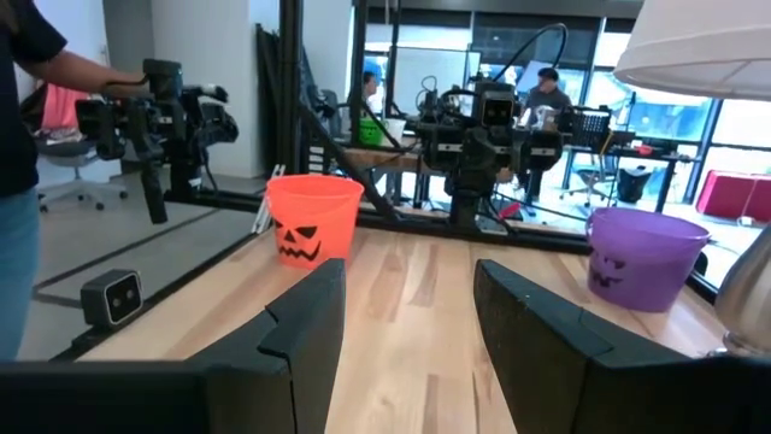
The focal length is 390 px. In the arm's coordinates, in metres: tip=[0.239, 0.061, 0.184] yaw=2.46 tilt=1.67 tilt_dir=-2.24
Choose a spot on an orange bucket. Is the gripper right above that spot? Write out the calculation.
Orange bucket: at (311, 199)
Spot straight below the gripper: below the image
Gap right in the image ≈ -0.103 m
Gap up in the image ≈ 0.425 m
Image right, in the arm's axes = (cos(yaw), sin(yaw)) = (cos(2.46), sin(2.46)) = (-0.777, 0.630)
Image up, in the arm's axes = (-sin(yaw), cos(yaw)) = (-0.630, -0.777)
Move = gap right × image right + gap up × image up = -0.103 × (-0.777, 0.630) + 0.425 × (-0.630, -0.777) = (-0.188, -0.395) m
Target = tip + move = (0.239, 0.061) + (-0.188, -0.395) = (0.051, -0.334) m
Distance to move = √((-0.188)² + (-0.395)²) = 0.437 m
Lined up (within 0.02 m)? 0.437 ≥ 0.02, so no
